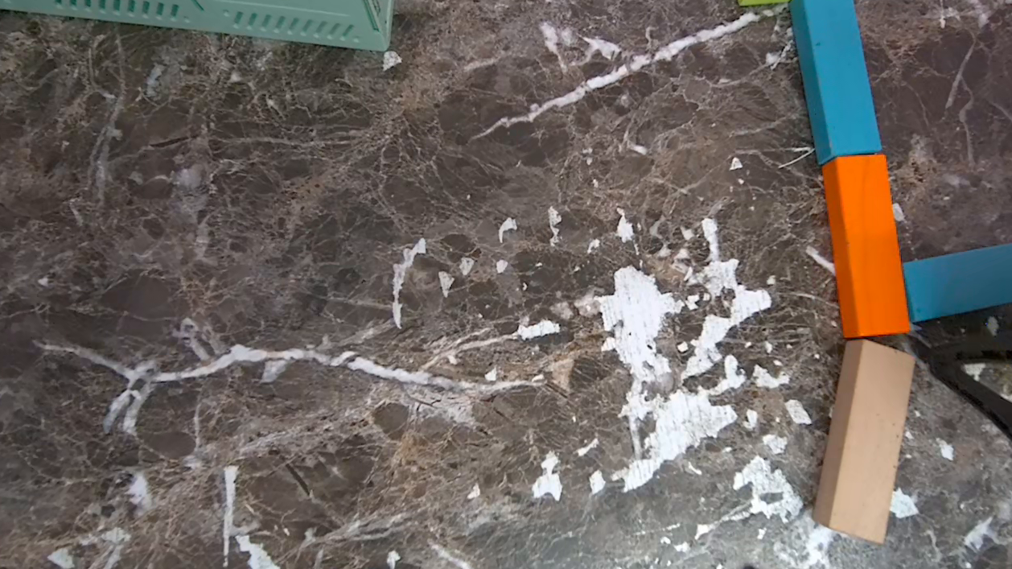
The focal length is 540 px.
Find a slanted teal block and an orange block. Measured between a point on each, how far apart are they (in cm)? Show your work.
Slanted teal block: at (841, 107), depth: about 28.7 cm
Orange block: at (867, 258), depth: about 27.9 cm
Gap in the image plane: about 7.6 cm
Depth gap = 28.7 - 27.9 = 0.8 cm
Distance = sqrt(gap in the image plane^2 + depth gap^2) = sqrt(7.6^2 + 0.8^2) = 7.6 cm
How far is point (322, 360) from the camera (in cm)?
25.9
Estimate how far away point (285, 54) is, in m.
0.274
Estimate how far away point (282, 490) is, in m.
0.250
